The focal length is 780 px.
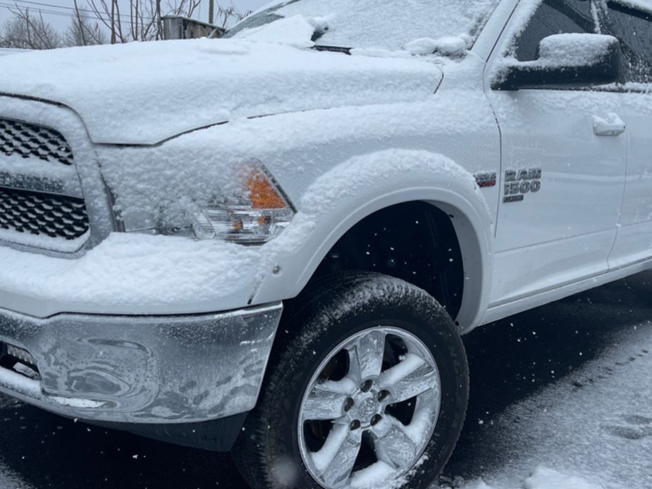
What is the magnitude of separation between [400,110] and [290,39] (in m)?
0.92

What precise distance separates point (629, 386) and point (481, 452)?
1.12 metres

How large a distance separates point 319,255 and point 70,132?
2.24 ft

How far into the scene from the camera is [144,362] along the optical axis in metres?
1.84

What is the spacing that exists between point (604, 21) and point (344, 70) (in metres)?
1.80

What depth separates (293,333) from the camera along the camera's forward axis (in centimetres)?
202

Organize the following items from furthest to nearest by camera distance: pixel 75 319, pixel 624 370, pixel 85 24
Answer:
pixel 85 24 > pixel 624 370 > pixel 75 319

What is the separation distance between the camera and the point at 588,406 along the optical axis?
3326 millimetres

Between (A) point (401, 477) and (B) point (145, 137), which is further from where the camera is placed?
(A) point (401, 477)

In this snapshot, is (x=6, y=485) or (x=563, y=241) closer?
(x=6, y=485)

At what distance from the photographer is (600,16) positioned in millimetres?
3508

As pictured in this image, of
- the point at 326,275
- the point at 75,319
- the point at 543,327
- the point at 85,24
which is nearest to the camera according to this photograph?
the point at 75,319

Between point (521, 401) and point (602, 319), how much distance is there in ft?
5.44

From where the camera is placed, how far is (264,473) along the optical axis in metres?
2.03

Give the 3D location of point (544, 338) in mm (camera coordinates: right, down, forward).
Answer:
(1219, 522, 4336)

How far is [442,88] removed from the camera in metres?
2.55

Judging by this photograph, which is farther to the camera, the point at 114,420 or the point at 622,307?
the point at 622,307

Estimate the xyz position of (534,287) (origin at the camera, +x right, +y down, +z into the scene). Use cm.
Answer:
(79, 16, 296)

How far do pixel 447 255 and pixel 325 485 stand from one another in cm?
89

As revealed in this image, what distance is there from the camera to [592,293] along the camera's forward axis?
547 cm

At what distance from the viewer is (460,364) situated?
2434 millimetres

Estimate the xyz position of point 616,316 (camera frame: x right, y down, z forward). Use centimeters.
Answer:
(182, 45, 486)

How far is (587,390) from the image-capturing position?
3.54 meters
